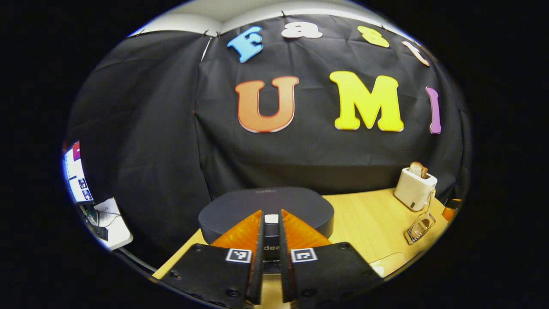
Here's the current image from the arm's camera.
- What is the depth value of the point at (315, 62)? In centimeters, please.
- Approximately 44.5 cm.
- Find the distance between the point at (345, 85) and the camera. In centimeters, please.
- Approximately 42.5 cm.
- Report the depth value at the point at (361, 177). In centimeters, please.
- Approximately 51.7 cm.
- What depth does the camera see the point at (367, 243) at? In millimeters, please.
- Approximately 241 mm.
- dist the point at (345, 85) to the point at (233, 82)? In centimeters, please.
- Approximately 53.3 cm.
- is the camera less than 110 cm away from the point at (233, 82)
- Yep.
